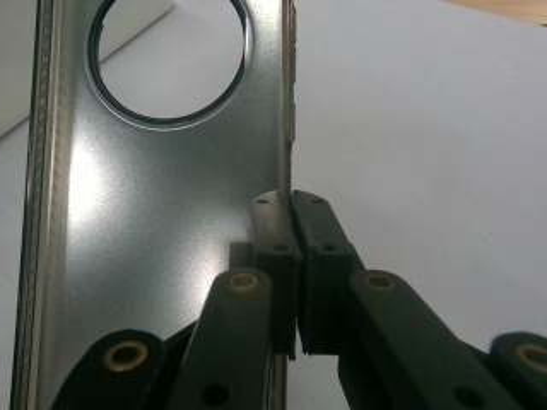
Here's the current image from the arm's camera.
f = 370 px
A string stretched from point <272, 221> to point <205, 339> would measure 1.5 inches.
The distance from the camera to point <185, 128> is 3.9 inches.
Relative to the camera, point <144, 304> sits at a depth of 3.7 inches.
The distance from the camera to point <205, 339> comes out to 2.1 inches.
Between point <106, 65> and point <86, 169>, the more distant from the lens is point <106, 65>.
